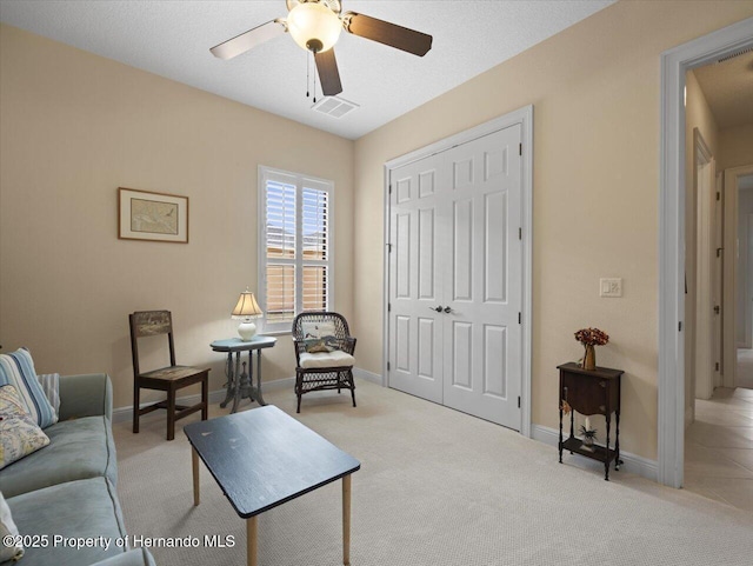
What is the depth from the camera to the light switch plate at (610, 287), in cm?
250.8
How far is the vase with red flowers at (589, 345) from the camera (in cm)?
242.4
